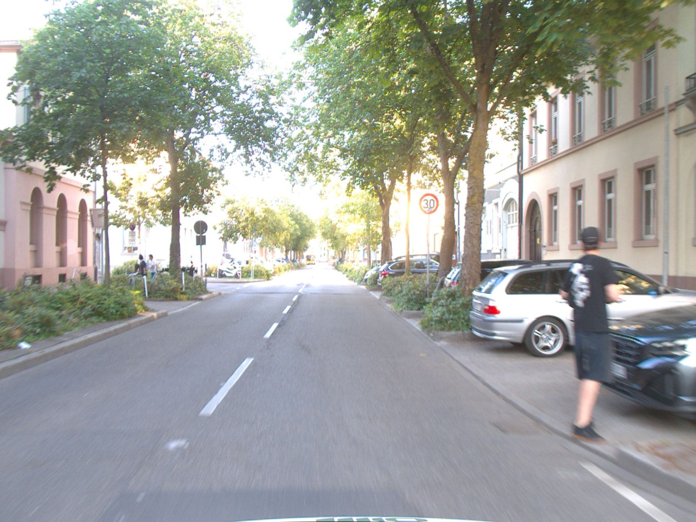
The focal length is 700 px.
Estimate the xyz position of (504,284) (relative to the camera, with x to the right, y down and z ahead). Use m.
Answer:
(2.52, 0.36, 11.36)

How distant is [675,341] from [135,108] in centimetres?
1319

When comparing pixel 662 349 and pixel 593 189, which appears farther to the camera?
pixel 593 189

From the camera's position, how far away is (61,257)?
30.7 metres

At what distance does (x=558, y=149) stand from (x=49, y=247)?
20.6 meters

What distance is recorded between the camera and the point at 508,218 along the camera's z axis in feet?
114

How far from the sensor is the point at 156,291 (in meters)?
25.1

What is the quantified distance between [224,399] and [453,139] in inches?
546

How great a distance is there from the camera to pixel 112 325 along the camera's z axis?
51.0 ft

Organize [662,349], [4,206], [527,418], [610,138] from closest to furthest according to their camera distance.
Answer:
[662,349]
[527,418]
[610,138]
[4,206]

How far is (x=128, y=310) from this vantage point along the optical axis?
55.0 feet

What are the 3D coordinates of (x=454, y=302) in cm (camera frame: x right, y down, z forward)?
(214, 81, 1415)

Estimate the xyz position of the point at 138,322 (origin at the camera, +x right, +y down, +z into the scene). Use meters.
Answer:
(-5.01, 1.41, 16.75)

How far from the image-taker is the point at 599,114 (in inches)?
890

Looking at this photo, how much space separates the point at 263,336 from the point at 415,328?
4.20 m

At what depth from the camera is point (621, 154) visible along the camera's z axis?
2092 centimetres

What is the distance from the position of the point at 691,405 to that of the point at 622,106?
1656 centimetres

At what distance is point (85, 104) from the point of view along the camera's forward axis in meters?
17.4

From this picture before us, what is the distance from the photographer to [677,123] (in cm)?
1765

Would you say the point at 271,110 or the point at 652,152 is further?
the point at 271,110

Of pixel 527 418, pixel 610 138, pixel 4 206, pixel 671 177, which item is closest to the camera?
pixel 527 418

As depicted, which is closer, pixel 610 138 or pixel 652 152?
pixel 652 152

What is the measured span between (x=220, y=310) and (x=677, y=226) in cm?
1299
